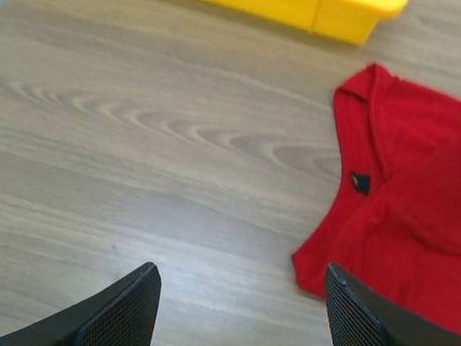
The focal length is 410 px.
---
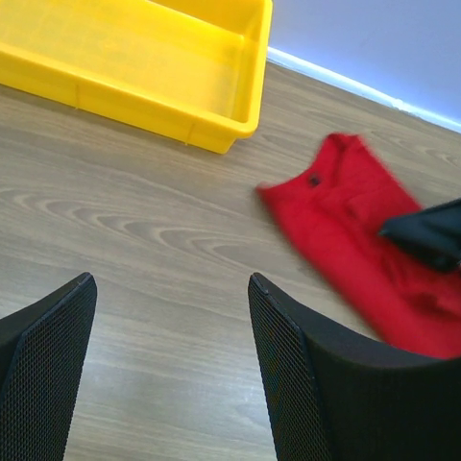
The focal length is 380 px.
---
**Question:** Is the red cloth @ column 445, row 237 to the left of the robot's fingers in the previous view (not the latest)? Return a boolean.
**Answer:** false

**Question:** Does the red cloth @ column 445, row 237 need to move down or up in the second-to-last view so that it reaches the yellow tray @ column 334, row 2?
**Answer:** up

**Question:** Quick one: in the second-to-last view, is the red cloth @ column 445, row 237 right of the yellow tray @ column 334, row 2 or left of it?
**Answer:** right

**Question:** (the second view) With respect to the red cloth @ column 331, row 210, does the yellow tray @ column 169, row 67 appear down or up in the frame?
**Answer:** up

